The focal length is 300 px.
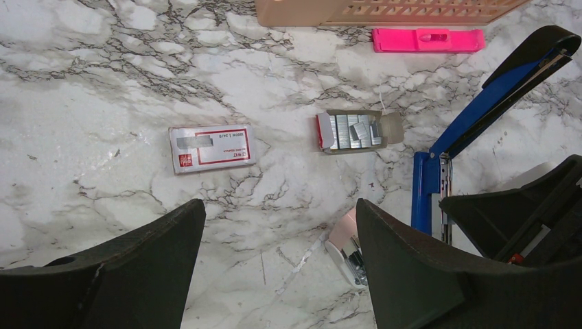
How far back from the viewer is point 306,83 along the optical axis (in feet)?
0.98

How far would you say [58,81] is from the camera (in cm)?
22.7

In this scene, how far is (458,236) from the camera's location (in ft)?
1.16

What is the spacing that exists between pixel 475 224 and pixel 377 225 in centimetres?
20.1

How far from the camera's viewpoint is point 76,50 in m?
0.23

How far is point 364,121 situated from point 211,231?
0.19 metres

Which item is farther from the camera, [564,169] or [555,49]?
[555,49]

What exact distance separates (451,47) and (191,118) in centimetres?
31.2

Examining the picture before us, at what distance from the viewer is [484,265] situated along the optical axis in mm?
67

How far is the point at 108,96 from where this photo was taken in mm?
238

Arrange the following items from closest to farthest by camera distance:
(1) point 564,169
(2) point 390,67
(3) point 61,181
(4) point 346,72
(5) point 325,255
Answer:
(1) point 564,169, (3) point 61,181, (5) point 325,255, (4) point 346,72, (2) point 390,67

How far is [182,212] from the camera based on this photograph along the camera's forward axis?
12.1 cm

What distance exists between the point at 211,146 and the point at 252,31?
0.400 ft

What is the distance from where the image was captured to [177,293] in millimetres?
113

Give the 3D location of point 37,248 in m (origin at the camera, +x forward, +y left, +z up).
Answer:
(0.215, 0.188, -0.059)

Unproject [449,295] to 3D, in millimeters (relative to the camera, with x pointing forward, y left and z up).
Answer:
(62, -33, -27)

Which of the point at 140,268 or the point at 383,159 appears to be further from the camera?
the point at 383,159
